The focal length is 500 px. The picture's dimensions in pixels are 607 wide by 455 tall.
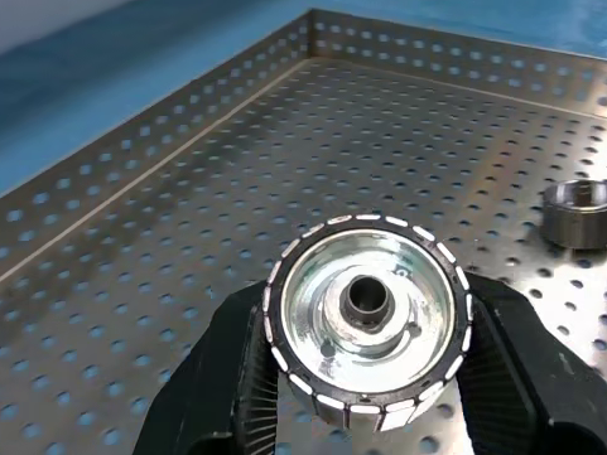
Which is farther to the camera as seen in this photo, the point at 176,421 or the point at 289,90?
the point at 289,90

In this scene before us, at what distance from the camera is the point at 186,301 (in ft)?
0.83

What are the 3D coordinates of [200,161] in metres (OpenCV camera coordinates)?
(-0.071, -0.045, 0.344)

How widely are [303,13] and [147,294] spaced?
11.82 inches

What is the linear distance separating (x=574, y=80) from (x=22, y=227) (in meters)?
0.37

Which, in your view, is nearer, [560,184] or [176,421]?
[176,421]

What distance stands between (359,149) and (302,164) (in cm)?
4.1

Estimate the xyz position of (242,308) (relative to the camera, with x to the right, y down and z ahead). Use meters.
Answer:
(-0.011, 0.015, 0.090)

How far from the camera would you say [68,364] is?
9.08 inches

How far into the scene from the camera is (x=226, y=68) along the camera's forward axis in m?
0.38

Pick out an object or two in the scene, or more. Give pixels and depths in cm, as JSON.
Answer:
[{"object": "metal roller", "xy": [370, 318], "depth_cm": 8.5}]

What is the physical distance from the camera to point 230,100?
392 mm

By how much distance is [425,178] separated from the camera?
30.5 centimetres

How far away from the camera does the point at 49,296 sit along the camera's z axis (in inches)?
10.38

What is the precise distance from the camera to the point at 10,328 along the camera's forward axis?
0.821 ft

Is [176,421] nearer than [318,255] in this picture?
Yes

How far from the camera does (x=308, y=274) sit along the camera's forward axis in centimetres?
9.3

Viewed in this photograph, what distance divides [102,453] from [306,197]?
172 millimetres
